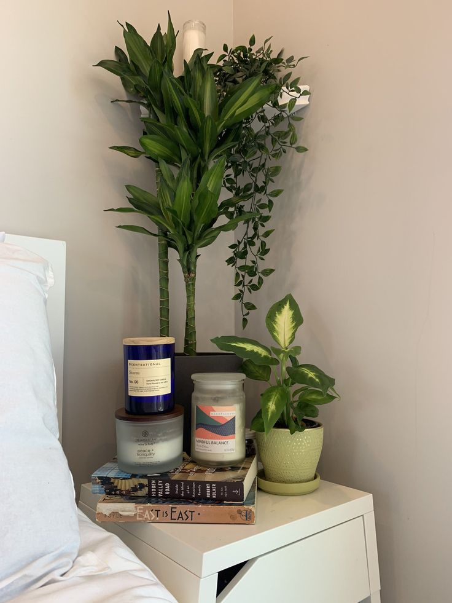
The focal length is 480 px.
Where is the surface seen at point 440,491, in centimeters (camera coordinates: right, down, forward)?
(42, 37, 93)

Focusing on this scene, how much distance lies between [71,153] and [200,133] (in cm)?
33

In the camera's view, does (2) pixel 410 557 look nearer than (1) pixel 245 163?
Yes

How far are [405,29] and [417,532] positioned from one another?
40.7 inches

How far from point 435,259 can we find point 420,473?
43 centimetres

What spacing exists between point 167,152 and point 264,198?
14.7 inches

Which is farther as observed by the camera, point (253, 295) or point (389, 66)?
point (253, 295)

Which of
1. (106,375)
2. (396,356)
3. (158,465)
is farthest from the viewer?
(106,375)

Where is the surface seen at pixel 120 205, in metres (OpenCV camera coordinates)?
(-0.27, -0.25, 1.23)

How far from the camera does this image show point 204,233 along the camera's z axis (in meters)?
1.07

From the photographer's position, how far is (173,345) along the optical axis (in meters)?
0.92

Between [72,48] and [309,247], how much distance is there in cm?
75

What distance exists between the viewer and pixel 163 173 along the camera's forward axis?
103 centimetres

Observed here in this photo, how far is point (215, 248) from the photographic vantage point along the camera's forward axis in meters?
1.43

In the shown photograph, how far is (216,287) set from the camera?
1.44 metres

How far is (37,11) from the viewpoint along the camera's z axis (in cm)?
109

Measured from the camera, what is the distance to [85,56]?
3.86 ft

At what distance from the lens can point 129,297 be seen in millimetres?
1248

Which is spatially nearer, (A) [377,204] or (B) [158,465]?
(B) [158,465]

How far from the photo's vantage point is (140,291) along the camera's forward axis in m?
1.27

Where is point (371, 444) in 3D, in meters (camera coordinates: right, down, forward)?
(0.32, 0.32, 1.06)

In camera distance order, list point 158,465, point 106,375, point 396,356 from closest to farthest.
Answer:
point 158,465, point 396,356, point 106,375

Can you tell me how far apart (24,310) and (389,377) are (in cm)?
74
